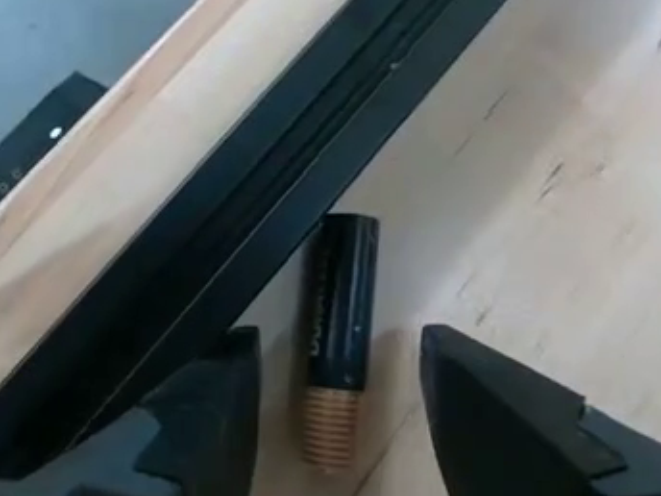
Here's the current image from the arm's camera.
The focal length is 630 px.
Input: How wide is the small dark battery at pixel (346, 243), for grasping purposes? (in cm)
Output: Roughly 1.1 cm
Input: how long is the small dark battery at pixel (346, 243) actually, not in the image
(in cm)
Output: Roughly 4.4 cm
